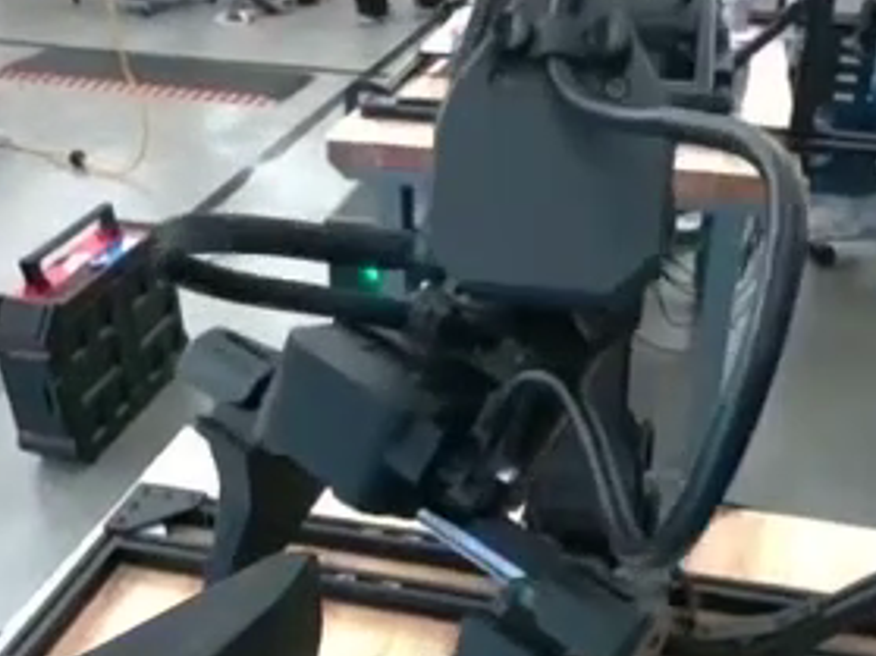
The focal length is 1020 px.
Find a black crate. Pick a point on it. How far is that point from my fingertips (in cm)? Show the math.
Where the fingertips would meet: pixel (634, 603), depth: about 11.0 cm
Black crate: pixel (80, 356), depth: about 223.6 cm
Forward = object depth - fingertip depth = 223.6 - 11.0 = 212.6 cm
Right of the fingertips: about -102.6 cm
Down from the fingertips: about -17.3 cm
Distance = sqrt(forward^2 + right^2 + down^2) = sqrt(212.6^2 + (-102.6)^2 + (-17.3)^2) = 236.7 cm
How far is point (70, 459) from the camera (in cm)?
232.2
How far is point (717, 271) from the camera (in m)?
1.730
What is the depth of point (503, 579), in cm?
30.3
